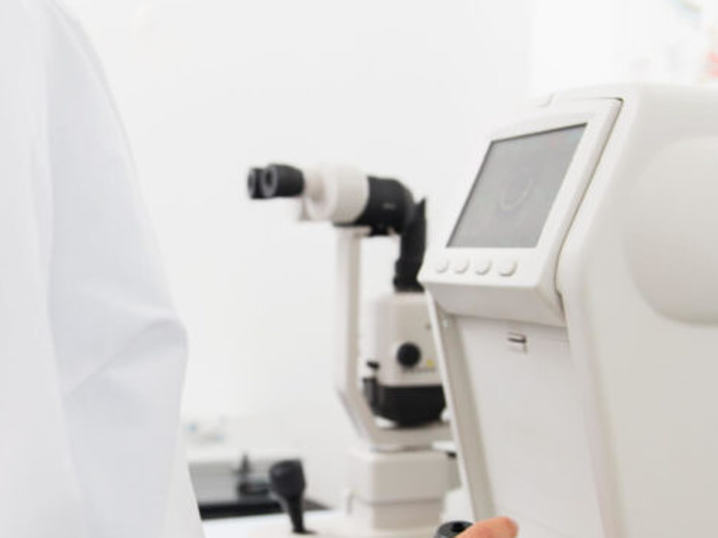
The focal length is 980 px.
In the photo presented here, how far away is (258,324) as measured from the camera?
234cm

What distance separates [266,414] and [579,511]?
1640 millimetres

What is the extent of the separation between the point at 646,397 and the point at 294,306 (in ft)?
5.74

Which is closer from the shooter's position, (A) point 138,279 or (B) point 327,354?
(A) point 138,279

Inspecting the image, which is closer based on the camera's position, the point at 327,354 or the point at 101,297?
the point at 101,297

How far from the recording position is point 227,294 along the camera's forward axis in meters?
2.32

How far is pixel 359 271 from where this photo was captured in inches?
54.0

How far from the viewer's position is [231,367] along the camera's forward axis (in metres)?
2.32

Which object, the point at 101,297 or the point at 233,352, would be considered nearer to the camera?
the point at 101,297

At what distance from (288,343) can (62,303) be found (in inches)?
72.9

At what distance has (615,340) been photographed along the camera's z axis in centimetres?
65

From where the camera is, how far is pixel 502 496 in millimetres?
856

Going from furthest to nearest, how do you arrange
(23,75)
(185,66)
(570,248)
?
1. (185,66)
2. (570,248)
3. (23,75)

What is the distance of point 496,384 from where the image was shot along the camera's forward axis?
80 centimetres

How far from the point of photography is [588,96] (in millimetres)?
712

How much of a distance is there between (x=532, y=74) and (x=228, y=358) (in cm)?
110

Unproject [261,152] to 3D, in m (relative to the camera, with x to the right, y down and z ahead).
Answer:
(-0.24, -0.28, 2.35)

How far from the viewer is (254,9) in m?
2.35

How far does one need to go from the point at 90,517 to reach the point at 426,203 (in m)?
0.92

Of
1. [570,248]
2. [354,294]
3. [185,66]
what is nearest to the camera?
[570,248]

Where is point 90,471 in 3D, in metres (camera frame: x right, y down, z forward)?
(-0.15, 0.11, 0.54)

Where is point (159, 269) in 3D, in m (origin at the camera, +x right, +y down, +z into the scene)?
(-0.12, 0.00, 0.57)

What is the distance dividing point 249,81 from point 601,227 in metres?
1.81
